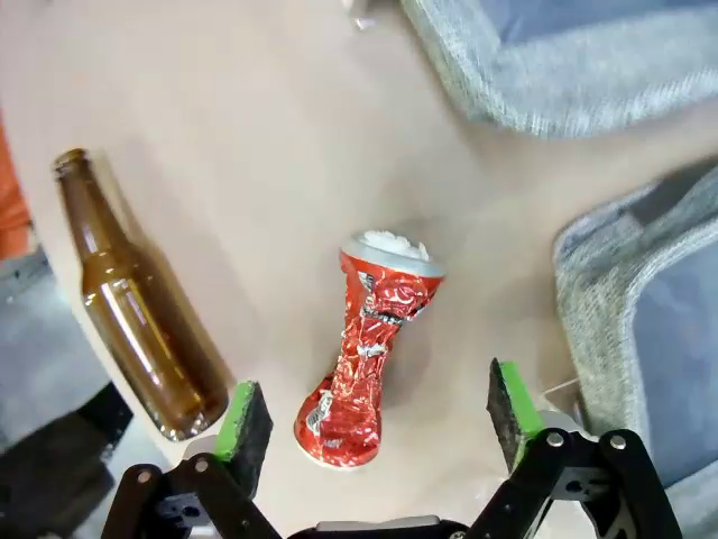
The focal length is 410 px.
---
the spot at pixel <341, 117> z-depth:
20 cm
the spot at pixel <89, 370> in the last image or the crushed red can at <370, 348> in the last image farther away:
the spot at pixel <89, 370> in the last image
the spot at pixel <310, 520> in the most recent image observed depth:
29 cm
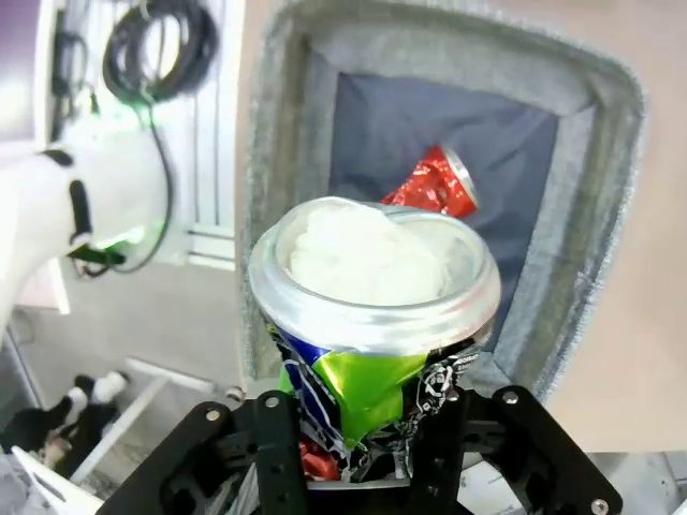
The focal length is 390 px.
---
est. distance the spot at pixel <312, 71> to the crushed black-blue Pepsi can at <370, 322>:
22 cm
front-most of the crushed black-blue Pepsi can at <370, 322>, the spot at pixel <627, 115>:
the crushed black-blue Pepsi can at <370, 322>
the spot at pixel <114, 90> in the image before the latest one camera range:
21 cm
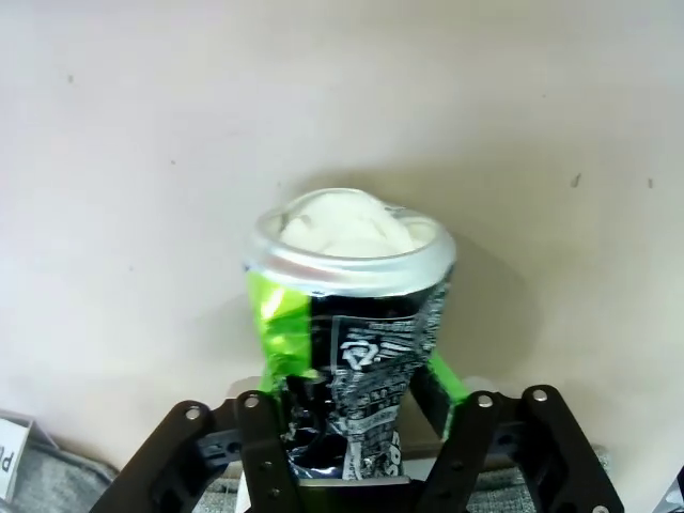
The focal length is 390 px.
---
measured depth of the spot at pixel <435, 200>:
13 cm
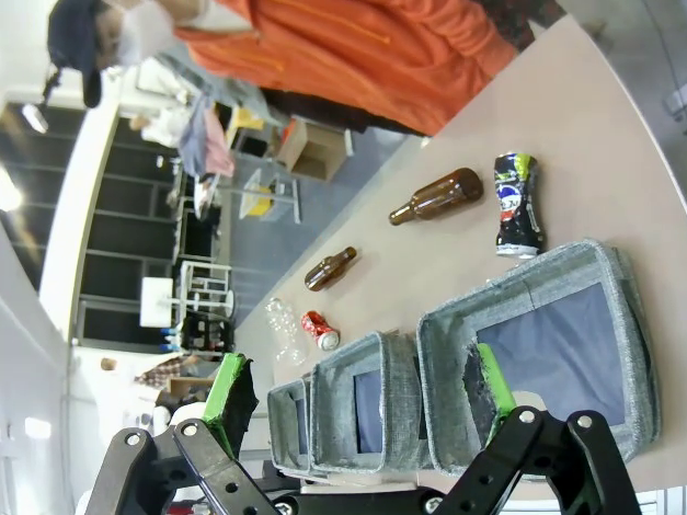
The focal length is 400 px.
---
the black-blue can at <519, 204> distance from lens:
46 cm
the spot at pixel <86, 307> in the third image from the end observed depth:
157 cm
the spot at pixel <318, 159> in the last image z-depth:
290 cm
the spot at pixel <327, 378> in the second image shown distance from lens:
10 cm
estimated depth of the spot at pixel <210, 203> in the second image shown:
48 cm
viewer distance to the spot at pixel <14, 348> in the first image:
147 cm
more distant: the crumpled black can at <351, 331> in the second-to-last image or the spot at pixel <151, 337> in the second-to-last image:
the spot at pixel <151, 337> in the second-to-last image
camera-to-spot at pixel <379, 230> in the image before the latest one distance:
10 cm
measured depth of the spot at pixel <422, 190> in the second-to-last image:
13 cm
